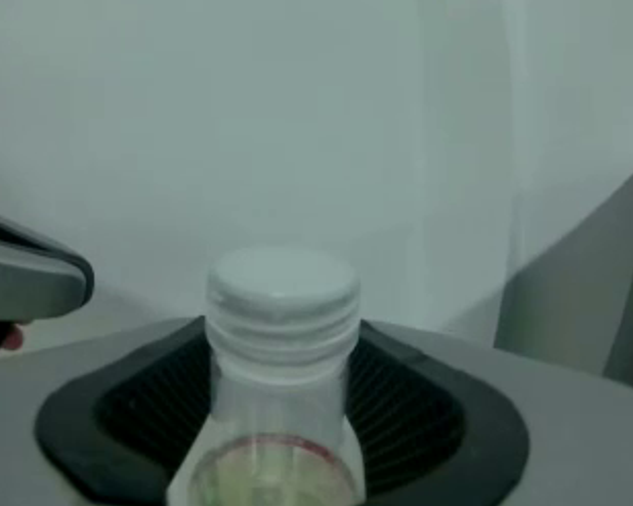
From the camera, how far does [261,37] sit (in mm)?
278

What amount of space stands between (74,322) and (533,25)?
2.245ft

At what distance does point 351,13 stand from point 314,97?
0.144 metres

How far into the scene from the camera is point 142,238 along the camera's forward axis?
0.267 metres

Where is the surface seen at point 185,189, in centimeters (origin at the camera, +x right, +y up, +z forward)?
(-12.7, 5.8, 27.9)

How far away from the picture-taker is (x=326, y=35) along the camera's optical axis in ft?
1.071

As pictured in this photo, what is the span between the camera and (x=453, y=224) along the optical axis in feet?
1.559

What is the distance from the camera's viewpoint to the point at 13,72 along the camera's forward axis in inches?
6.04

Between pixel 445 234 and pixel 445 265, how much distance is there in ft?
0.169

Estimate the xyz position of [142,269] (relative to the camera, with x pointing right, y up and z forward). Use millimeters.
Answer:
(-165, -22, 275)

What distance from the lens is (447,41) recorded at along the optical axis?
0.386 metres

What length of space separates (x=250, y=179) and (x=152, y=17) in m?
0.194

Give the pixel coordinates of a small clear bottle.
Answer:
[277, 480]

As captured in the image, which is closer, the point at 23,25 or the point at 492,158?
the point at 23,25

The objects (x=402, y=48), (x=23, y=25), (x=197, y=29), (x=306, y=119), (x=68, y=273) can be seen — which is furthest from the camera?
(x=402, y=48)

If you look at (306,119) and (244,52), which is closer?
(244,52)

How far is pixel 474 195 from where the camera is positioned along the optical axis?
17.18 inches

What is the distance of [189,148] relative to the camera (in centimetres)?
27.0
